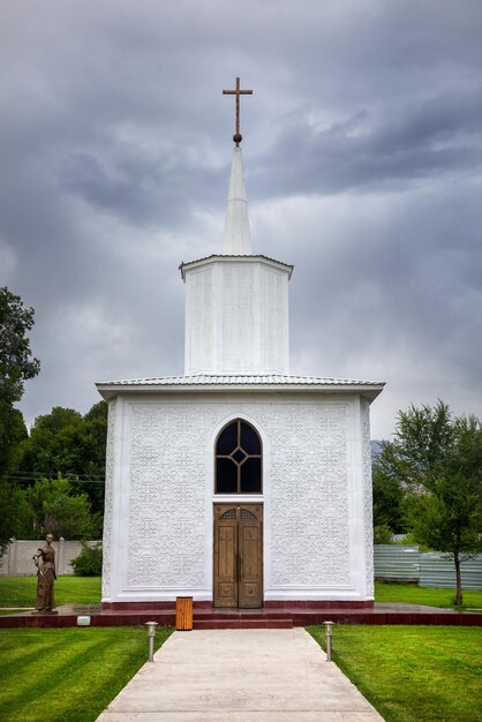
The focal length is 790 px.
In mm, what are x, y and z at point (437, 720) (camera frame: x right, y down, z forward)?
(2041, 3729, 8203)

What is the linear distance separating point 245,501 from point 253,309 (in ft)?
19.6

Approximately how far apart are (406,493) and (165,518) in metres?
39.0

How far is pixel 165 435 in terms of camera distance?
19391mm

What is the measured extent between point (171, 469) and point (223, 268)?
656cm

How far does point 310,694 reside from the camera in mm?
9344

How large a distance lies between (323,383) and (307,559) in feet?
13.8

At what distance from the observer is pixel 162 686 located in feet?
32.2

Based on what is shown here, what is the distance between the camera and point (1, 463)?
27.7m

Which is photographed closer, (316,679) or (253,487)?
(316,679)

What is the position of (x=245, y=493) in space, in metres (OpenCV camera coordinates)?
(0.10, 3.20, 19.14)

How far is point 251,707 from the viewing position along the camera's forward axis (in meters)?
8.69

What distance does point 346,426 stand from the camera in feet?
63.7

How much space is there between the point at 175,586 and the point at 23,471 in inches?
1695

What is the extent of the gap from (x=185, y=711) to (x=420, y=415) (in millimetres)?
49622

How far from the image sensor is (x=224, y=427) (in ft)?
63.9

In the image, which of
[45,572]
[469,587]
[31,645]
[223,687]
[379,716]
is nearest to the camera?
[379,716]

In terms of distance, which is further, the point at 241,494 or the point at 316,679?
the point at 241,494

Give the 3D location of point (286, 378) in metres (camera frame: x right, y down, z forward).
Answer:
(1.17, 0.46, 20.34)

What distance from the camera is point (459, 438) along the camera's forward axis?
33.9 meters

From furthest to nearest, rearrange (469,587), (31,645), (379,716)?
(469,587) → (31,645) → (379,716)

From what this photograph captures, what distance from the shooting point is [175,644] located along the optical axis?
1375 centimetres
